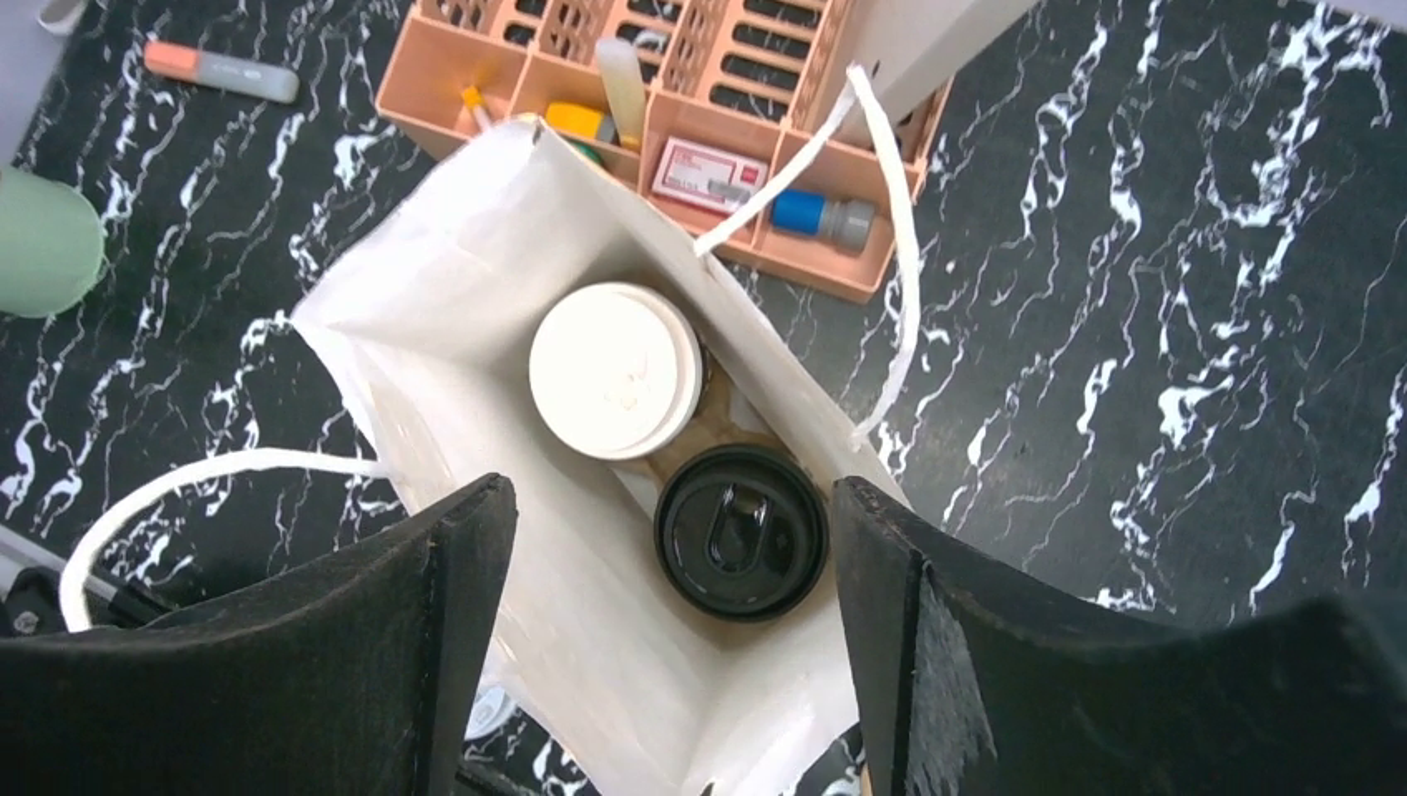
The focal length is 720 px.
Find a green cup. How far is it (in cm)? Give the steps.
Pixel: (50, 231)
Endpoints: (51, 181), (51, 314)
Apparent size = 314 - 181 = 133 px
Actual size ≈ 9.8 cm
Depth = focal length × actual size / apparent size = 720 × 9.8 / 133 = 53.1 cm
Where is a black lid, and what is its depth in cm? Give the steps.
Pixel: (740, 513)
Endpoints: (741, 445), (741, 619)
Apparent size = 619 - 445 = 174 px
Actual size ≈ 8.5 cm
Depth = focal length × actual size / apparent size = 720 × 8.5 / 174 = 35.2 cm
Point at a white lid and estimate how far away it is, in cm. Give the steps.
Pixel: (618, 357)
Endpoints: (588, 287), (644, 455)
Apparent size = √((644 - 588)² + (455 - 287)²) = 177 px
Actual size ≈ 8.8 cm
Depth = focal length × actual size / apparent size = 720 × 8.8 / 177 = 35.8 cm
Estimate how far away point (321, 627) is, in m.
0.075
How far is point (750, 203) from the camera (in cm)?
21.5
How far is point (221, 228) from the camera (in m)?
0.538
